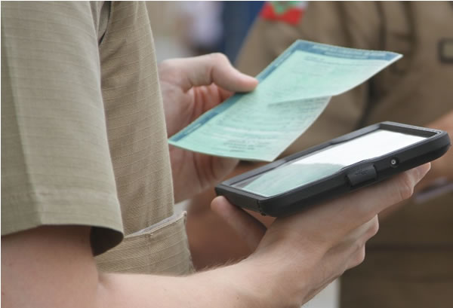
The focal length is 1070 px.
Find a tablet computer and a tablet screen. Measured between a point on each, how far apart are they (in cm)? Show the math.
Tablet computer: pixel (335, 167), depth ≈ 85.2 cm
Tablet screen: pixel (326, 161), depth ≈ 88.2 cm
Gap across the image ≈ 0.6 cm
Depth gap = 88.2 − 85.2 = 3.0 cm
Distance = √(gap across the image² + depth gap²) = √(0.6² + 3.0²) = 3.1 cm
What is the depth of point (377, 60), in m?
1.090
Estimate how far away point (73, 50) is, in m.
0.704
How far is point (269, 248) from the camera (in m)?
0.868
